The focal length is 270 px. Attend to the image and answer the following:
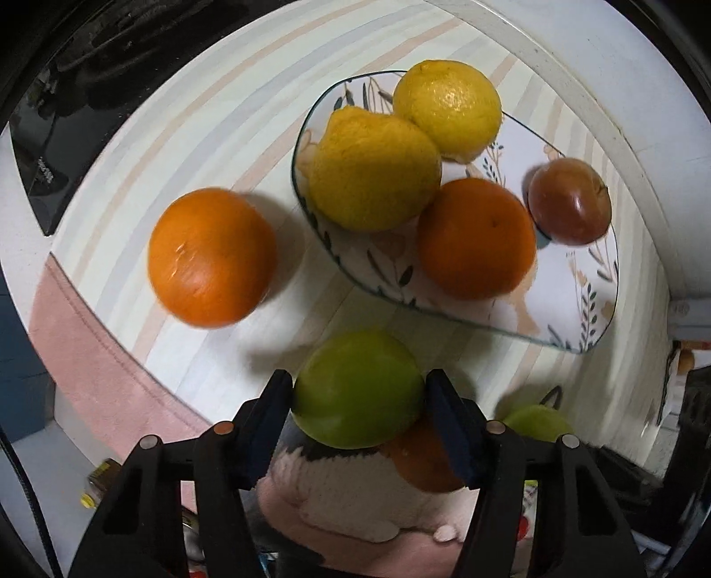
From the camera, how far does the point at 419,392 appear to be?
0.351 ft

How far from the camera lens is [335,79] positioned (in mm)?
151

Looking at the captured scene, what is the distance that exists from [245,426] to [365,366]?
0.049 meters

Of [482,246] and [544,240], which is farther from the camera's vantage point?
[544,240]

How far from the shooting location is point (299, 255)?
0.146 metres

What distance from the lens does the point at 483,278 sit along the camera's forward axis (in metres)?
0.113

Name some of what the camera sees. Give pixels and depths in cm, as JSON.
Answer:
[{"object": "dark orange fruit", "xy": [422, 458], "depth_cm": 11.0}, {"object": "loose orange", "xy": [212, 257], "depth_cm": 9.3}, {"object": "floral plate", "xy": [591, 311], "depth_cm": 16.8}, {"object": "green lime", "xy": [358, 387], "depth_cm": 9.8}]

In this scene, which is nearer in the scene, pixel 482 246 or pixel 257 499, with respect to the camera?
pixel 482 246

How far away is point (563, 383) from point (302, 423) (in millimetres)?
218

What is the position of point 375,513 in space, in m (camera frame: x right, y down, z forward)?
(0.013, 0.149, 0.150)

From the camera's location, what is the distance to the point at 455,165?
156 millimetres

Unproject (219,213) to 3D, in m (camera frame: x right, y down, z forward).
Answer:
(-0.054, -0.035, 0.094)

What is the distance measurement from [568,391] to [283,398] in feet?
0.786

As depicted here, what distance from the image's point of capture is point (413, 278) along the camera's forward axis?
5.52 inches

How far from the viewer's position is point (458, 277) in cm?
11.6

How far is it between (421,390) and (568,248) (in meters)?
0.183

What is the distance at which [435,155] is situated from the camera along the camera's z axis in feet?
0.321
